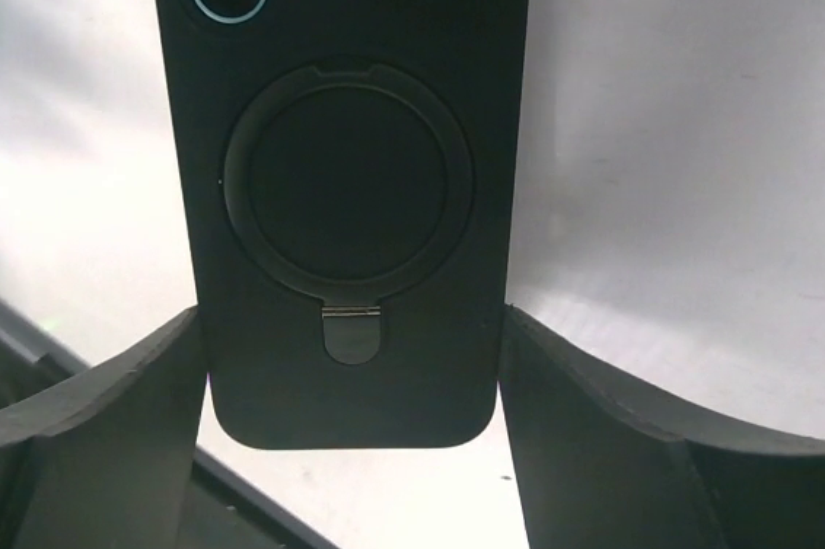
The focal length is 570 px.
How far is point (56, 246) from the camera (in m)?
0.286
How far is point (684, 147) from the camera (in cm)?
12.3
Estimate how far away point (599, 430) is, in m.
0.084
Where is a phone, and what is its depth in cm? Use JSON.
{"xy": [344, 32], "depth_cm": 11.4}
